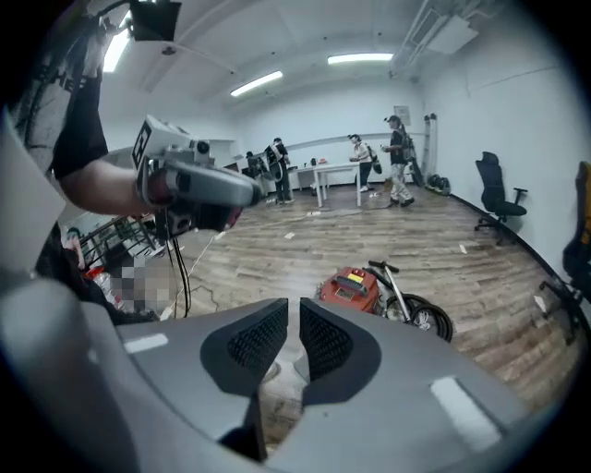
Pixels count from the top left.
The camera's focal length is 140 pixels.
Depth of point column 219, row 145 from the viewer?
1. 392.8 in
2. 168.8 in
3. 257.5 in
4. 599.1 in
2
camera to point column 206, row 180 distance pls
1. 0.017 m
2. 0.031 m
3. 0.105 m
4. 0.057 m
3
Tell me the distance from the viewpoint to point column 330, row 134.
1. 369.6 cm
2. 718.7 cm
1
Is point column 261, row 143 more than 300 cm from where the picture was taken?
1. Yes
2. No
1
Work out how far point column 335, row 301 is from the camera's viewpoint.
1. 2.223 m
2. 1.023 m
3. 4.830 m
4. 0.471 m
4
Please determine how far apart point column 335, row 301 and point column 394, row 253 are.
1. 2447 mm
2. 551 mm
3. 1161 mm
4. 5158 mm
3
